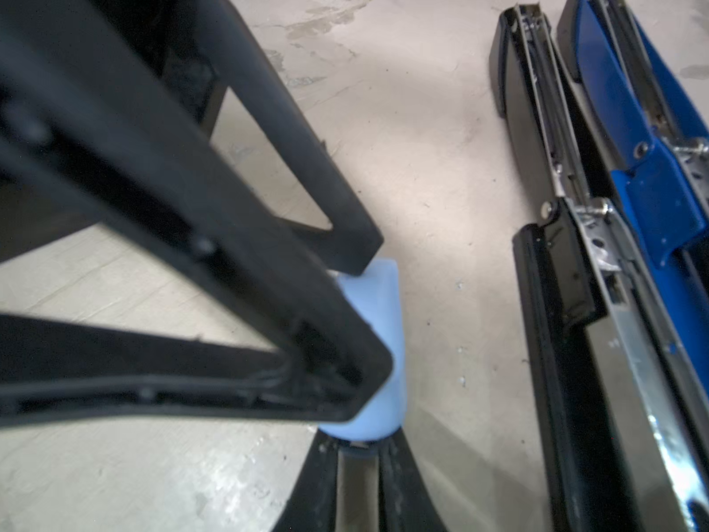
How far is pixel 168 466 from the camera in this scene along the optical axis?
10.9cm

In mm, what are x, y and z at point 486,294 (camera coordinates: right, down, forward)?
(55, 11, 125)

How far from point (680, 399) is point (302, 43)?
279 millimetres

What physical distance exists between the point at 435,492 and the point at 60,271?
196 millimetres

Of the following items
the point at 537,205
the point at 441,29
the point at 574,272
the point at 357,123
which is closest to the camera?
the point at 574,272

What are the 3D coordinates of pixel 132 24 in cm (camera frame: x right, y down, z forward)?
(-4.8, -4.9, 6.4)

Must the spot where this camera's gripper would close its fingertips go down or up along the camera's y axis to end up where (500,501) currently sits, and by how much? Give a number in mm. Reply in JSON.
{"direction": "down", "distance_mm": 20}

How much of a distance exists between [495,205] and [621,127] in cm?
6.3

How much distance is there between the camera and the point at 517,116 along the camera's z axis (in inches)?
5.89

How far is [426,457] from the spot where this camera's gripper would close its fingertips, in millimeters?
27

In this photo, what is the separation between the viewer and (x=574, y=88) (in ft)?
0.576

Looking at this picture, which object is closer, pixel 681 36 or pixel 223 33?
pixel 223 33

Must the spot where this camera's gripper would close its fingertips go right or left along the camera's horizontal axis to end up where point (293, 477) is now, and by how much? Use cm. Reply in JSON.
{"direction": "left", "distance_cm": 2.1}

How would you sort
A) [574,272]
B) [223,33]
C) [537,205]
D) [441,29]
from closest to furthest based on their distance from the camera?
[223,33] < [574,272] < [537,205] < [441,29]

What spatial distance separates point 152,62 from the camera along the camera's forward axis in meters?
0.074

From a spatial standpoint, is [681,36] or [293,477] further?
[681,36]

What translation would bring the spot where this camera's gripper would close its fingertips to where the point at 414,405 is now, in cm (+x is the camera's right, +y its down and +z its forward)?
(2.1, -0.2, 1.4)

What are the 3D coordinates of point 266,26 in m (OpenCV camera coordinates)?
(-0.073, -0.189, 0.251)

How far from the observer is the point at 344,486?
100mm

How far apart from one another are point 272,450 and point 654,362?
0.394 feet

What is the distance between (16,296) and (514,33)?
11.46 inches

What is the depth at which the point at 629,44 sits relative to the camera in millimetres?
148

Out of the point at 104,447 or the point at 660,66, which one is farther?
the point at 660,66

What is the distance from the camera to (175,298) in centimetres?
14.0

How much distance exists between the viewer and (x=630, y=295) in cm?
9.2

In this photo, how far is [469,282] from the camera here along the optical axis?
0.128 meters

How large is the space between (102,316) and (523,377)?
181 millimetres
